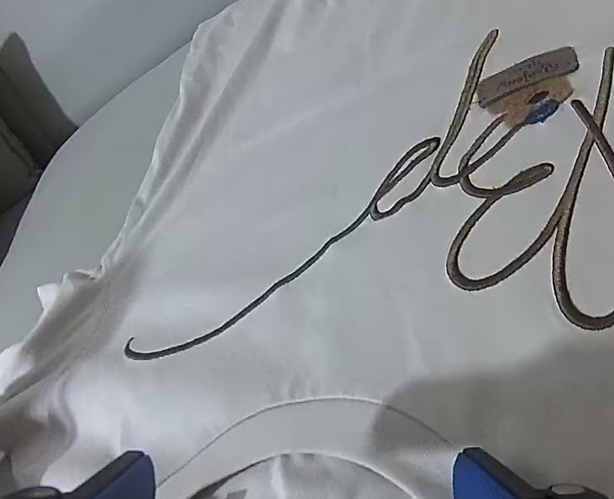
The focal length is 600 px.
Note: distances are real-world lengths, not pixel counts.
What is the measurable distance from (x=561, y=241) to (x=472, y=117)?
83 mm

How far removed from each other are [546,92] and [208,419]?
179mm

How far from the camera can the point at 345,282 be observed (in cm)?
22.5

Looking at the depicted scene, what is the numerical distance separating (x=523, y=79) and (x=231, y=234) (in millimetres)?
160

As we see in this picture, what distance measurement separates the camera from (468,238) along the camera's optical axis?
0.638ft

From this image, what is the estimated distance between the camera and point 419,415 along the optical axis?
0.165m

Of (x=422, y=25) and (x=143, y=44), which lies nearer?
(x=422, y=25)

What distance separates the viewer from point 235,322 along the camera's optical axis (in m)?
0.255

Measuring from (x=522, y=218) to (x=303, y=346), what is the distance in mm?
89

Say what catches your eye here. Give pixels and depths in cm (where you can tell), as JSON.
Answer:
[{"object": "grey sofa seat", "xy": [100, 146]}, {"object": "white T-shirt", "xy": [377, 146], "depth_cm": 26.7}]

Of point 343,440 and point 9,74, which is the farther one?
point 9,74

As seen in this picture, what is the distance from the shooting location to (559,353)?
147mm

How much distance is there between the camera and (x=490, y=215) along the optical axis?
0.636 feet

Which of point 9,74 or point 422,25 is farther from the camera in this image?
point 9,74

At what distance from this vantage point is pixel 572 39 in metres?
0.219

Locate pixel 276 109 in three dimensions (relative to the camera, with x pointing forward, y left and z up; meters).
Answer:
(0.363, 0.018, 0.085)

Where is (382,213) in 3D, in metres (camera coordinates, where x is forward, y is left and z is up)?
(0.235, -0.029, 0.014)

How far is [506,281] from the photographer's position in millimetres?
173
